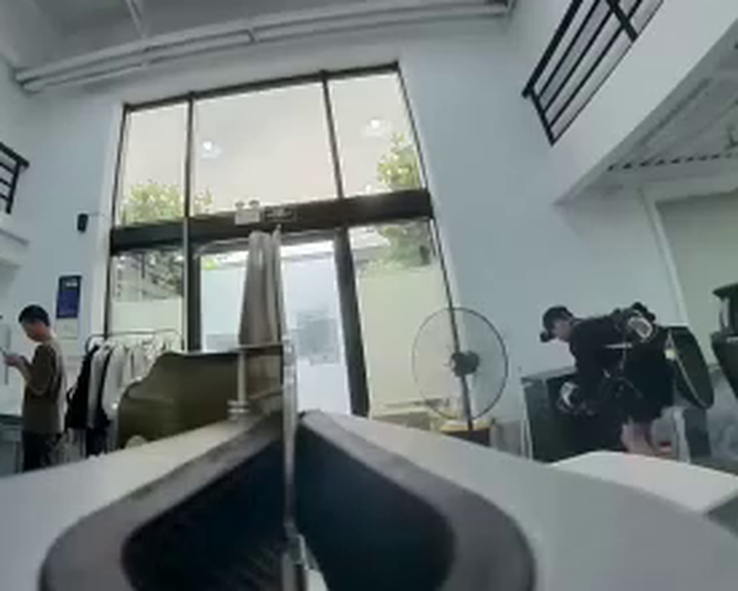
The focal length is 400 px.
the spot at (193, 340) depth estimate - 12.8 feet
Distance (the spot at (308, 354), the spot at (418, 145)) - 8.2 feet
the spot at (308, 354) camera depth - 13.1 feet
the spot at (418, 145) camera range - 13.9 feet
